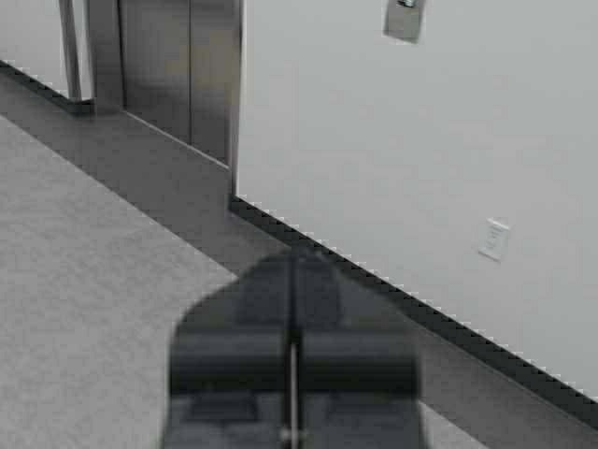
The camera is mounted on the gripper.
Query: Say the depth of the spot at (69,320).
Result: 1.66 m
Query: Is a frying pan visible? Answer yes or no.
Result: No
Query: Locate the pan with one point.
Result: Not in frame
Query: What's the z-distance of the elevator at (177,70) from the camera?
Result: 2.55 m
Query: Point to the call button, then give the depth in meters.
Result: (405,19), 1.48 m
